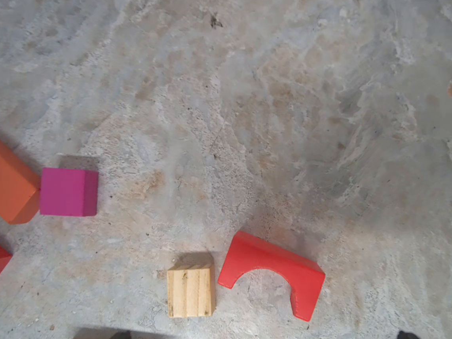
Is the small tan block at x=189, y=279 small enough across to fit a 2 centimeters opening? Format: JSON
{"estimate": false}
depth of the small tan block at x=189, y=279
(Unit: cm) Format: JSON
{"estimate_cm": 18}
